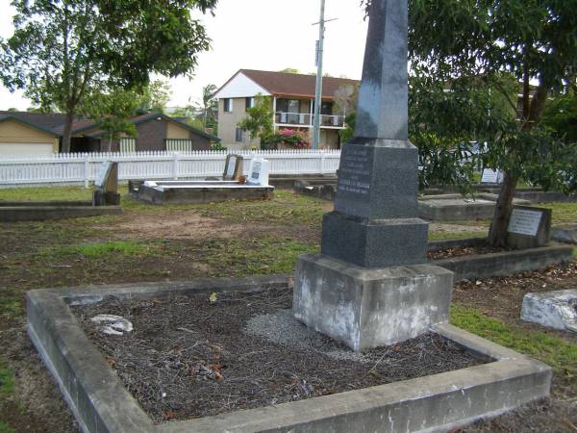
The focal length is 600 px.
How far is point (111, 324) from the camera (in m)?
4.867
